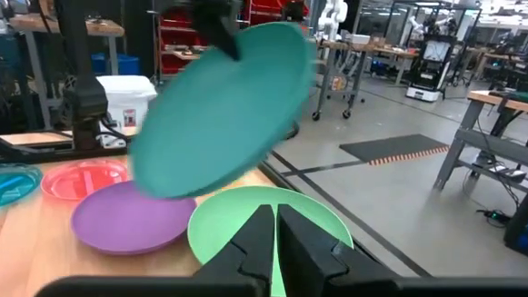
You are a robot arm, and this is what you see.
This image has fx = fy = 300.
Operator: Approach-axis distance from fingertips to the light green plate located at 230,222, please.
1. 32.3 cm 2. 7.5 cm 3. 15.5 cm 4. 66.9 cm
Robot: 1. 32.3 cm
Operator: how much do i slide the jaws over and up or down so they're lined up on the light green plate located at 230,222
1. left 3.4 cm, down 20.3 cm 2. left 3.4 cm, up 20.3 cm 3. right 3.4 cm, down 20.3 cm 4. right 3.4 cm, up 20.3 cm
Robot: 1. left 3.4 cm, down 20.3 cm
